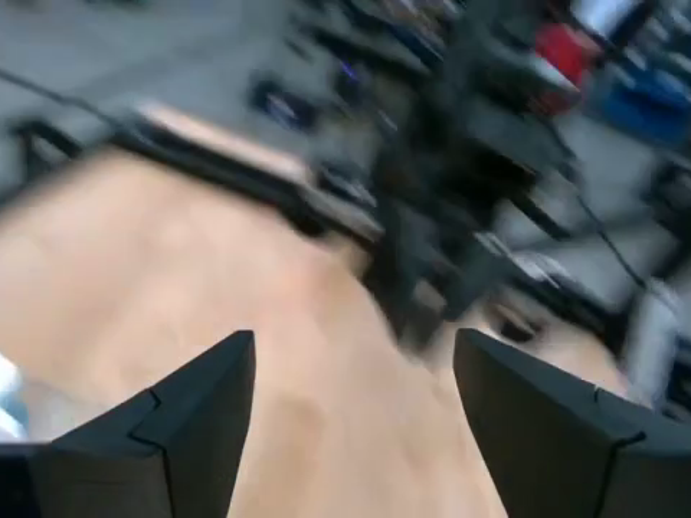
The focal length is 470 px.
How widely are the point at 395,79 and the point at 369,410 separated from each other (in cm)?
88.8

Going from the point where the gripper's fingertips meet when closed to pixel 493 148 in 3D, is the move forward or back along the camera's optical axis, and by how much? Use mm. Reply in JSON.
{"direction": "forward", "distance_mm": 153}

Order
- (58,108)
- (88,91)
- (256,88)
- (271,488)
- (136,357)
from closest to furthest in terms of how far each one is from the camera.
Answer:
(271,488) < (136,357) < (58,108) < (88,91) < (256,88)

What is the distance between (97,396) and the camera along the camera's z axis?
1.052ft

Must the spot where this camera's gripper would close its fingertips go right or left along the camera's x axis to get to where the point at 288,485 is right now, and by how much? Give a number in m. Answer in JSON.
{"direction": "left", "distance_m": 0.042}

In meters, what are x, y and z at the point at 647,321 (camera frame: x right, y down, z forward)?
(0.377, 0.079, 0.611)

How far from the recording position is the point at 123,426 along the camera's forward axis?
6.0 centimetres

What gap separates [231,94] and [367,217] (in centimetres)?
328.5

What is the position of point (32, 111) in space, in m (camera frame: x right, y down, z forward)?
(-1.523, -0.719, 2.143)

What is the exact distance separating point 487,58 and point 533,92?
3.5cm

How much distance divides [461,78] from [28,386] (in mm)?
361

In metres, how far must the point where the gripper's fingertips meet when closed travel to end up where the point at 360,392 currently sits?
0.33

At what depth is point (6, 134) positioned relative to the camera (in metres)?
1.93

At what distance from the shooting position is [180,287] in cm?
44.0

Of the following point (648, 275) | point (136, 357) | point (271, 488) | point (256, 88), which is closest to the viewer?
point (271, 488)

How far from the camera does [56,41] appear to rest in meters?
2.89

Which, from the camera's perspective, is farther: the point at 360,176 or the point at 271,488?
the point at 271,488

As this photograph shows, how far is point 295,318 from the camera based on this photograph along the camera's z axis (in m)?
0.47

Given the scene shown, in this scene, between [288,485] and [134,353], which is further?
[134,353]

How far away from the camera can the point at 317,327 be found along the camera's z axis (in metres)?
0.47

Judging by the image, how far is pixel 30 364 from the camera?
0.32 meters

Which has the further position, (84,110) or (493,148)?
(84,110)

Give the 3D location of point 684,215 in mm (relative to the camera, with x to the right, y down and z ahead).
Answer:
(388, -50, 563)

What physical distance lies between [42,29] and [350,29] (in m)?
2.92

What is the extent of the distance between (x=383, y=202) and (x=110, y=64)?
10.862ft

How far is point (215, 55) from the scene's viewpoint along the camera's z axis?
379.4 centimetres

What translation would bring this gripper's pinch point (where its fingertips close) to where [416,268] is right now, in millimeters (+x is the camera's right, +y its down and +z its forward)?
(35, -15, 136)
